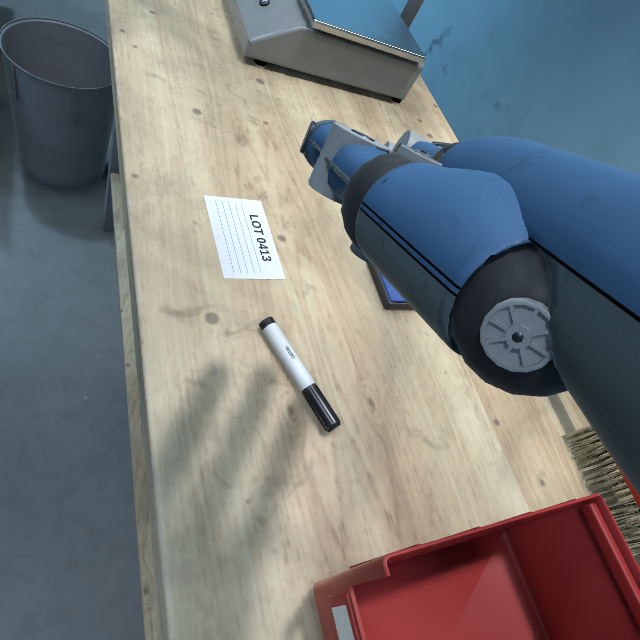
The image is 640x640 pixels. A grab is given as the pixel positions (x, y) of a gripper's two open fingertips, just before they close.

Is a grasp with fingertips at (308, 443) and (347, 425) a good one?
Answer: No

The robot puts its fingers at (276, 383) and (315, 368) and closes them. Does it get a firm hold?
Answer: Yes

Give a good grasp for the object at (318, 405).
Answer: [[281, 381], [309, 369]]

